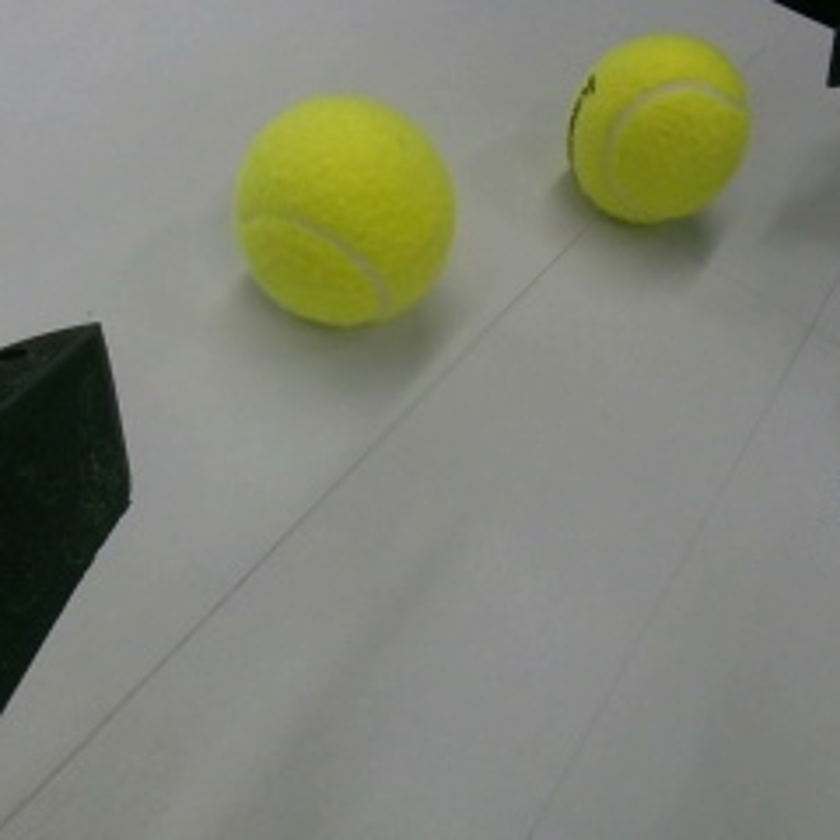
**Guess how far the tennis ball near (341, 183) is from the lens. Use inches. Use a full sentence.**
The distance from the camera to the tennis ball near (341, 183) is 7.9 in.

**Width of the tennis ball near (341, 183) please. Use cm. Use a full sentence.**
Width-wise, the tennis ball near (341, 183) comes in at 6.1 cm.

